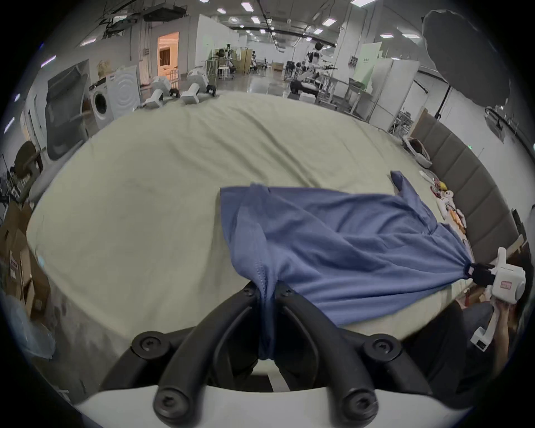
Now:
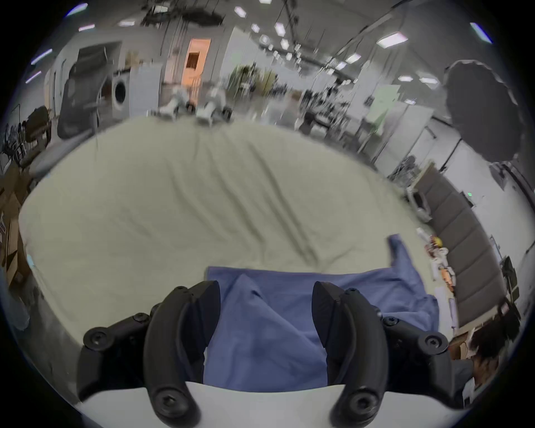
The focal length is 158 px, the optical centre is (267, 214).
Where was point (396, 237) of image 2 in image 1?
[398, 173]
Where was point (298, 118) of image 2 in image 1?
[284, 89]
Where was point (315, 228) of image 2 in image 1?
[315, 165]
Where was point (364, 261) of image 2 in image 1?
[369, 192]
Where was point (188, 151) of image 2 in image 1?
[181, 125]
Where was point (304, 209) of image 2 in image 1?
[301, 151]
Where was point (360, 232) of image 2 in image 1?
[360, 169]
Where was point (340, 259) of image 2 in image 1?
[345, 190]
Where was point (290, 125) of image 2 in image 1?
[278, 95]
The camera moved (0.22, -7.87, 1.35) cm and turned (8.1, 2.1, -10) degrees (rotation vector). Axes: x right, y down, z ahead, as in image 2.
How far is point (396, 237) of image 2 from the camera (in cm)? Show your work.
Match in image 1: (398, 173)
Lens distortion: too large to triangulate
Depth ≈ 43.8 cm
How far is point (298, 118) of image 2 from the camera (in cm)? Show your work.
Match in image 1: (284, 89)
Lens distortion: too large to triangulate
Depth ≈ 397.2 cm
